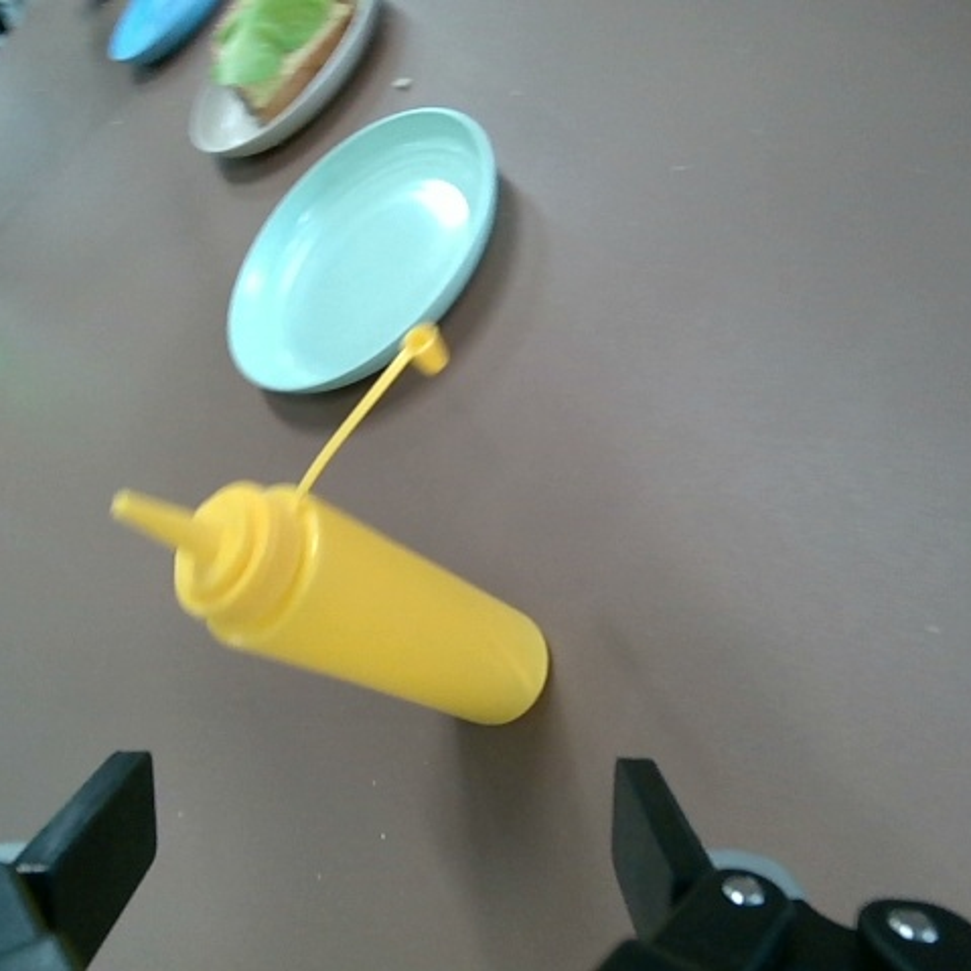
Tell me how much farther the gripper must advance to line up with the mint-green plate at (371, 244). Tell me briefly. 35.1 cm along the approach axis.
I need to line up with the squeeze bottle. How far sideways? Tell me briefly. Something like 2.8 cm left.
How much lateral travel brings the tool tip in line with the mint-green plate? Tell me briefly. Roughly 3.0 cm left for the mint-green plate.
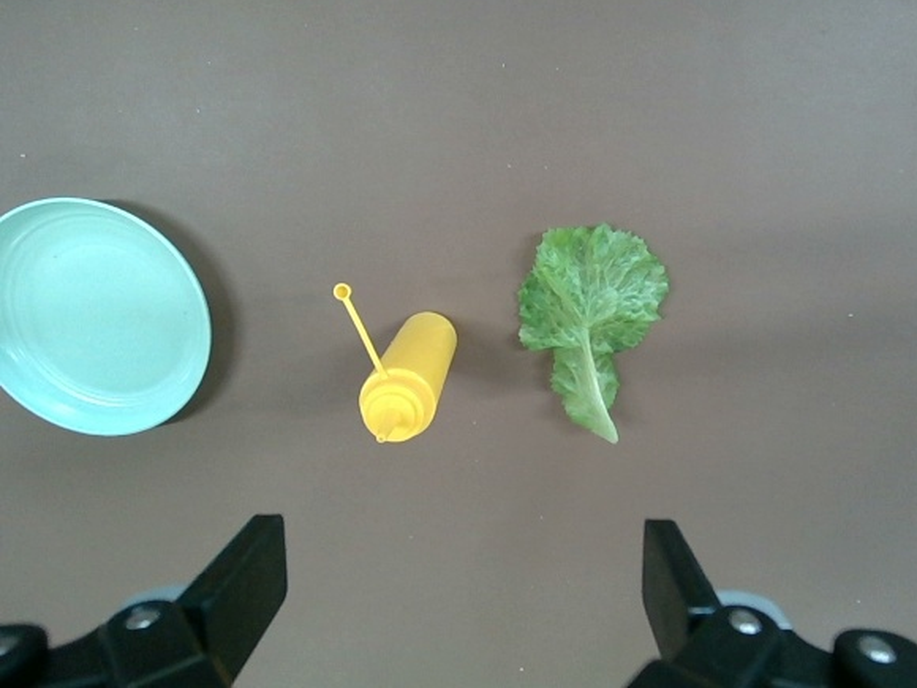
Tell me how much farther the gripper must advance to line up with the yellow squeeze bottle. Tell me briefly. 19.8 cm along the approach axis.
I need to line up with the green lettuce leaf. How far sideways? Tell me briefly. Something like 8.1 cm right.
How much lateral travel brings the tool tip in line with the yellow squeeze bottle? Tell me briefly. Roughly 5.3 cm left for the yellow squeeze bottle.
